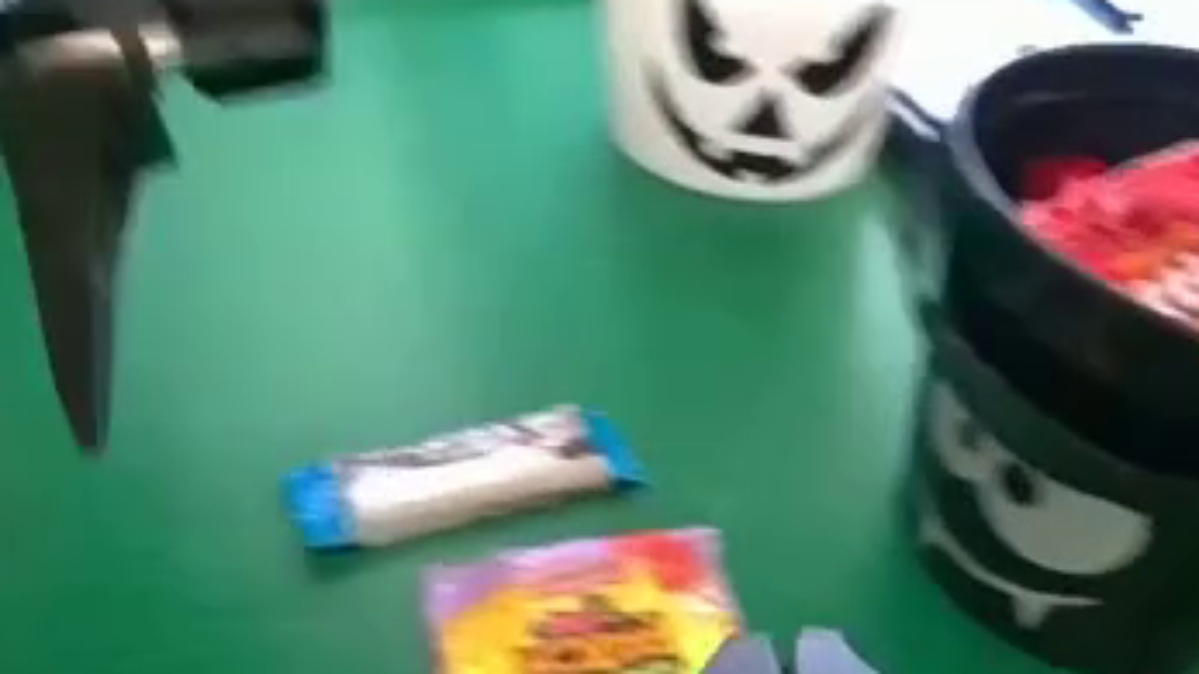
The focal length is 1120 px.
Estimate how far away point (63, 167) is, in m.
0.226
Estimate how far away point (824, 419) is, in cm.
35.5
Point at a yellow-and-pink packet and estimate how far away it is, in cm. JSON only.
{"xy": [568, 658], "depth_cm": 26.5}
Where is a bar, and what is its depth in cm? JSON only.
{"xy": [464, 478], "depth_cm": 30.5}
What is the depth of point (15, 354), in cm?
32.9
